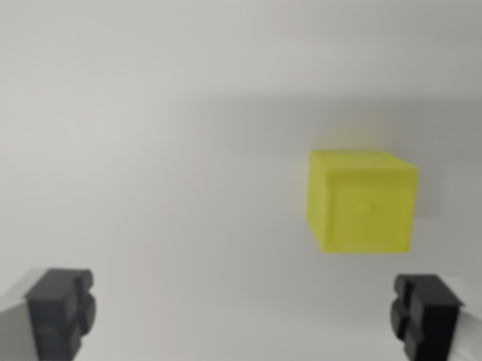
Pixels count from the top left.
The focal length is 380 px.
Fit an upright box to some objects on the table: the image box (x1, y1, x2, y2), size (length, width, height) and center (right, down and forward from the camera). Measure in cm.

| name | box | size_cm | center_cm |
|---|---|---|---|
| yellow cube | [307, 150, 418, 253] | [5.7, 5.5, 5.2] | [7.5, 1.1, 25.1] |

